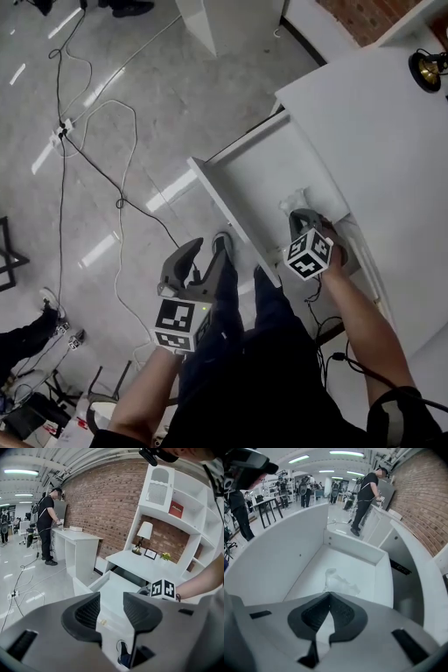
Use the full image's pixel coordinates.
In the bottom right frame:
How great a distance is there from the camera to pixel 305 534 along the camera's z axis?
0.170 metres

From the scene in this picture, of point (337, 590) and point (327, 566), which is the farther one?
point (327, 566)

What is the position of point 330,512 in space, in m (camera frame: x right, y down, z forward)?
(-0.217, -1.981, 2.405)

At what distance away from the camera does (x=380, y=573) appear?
0.804 ft

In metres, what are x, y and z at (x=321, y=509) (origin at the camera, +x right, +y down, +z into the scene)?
(-0.045, -0.170, 0.185)

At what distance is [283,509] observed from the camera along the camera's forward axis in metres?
2.000

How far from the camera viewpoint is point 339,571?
26.4 cm

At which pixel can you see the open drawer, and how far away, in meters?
[276, 561], 0.109 meters

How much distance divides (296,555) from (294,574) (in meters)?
0.068

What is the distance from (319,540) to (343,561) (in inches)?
5.52

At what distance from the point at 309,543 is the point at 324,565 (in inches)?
4.16

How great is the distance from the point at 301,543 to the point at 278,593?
0.161m

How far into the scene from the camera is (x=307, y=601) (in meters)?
0.069

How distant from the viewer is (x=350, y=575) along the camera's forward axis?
0.855 ft

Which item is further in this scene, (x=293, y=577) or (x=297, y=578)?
(x=297, y=578)

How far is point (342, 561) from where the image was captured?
289 millimetres

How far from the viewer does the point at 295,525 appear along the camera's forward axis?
0.123m

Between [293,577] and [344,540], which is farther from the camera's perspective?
[344,540]
